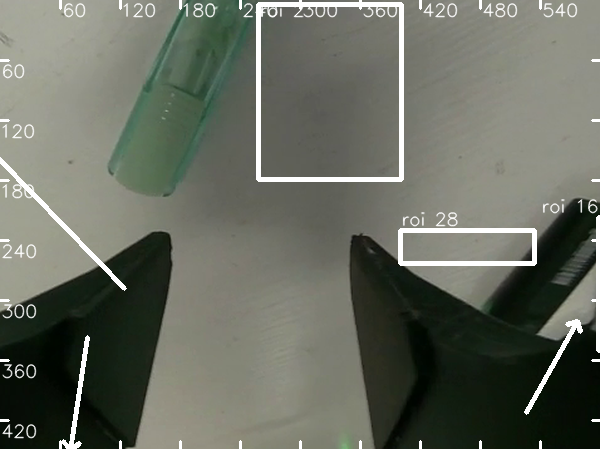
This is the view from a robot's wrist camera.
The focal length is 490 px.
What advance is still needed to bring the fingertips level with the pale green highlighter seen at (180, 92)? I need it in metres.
0.048
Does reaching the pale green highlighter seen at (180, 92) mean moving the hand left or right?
left
